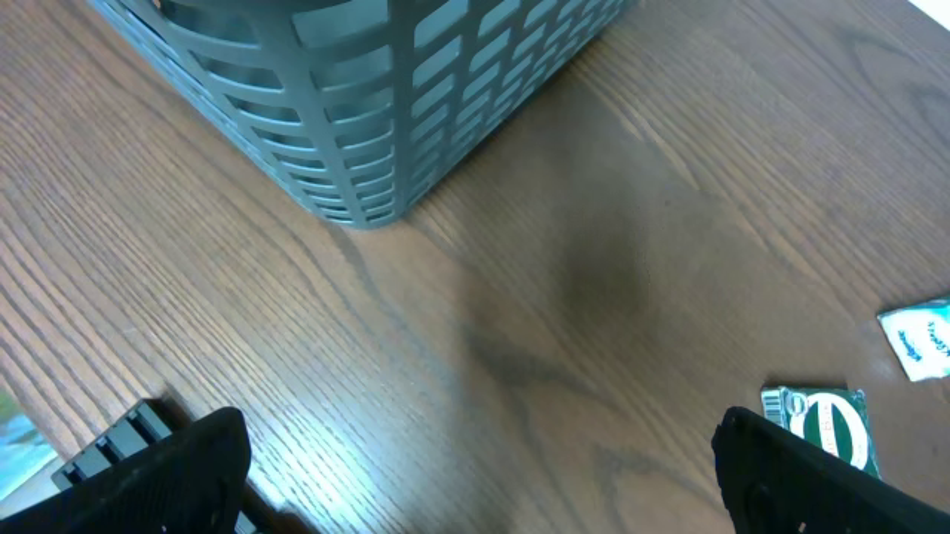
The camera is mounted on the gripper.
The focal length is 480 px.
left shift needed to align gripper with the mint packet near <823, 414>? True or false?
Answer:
False
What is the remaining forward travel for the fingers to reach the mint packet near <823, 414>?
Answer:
Estimated 7.1 inches.
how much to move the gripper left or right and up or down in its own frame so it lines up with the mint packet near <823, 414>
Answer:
You'd move 9.3 inches right and 6.4 inches down.
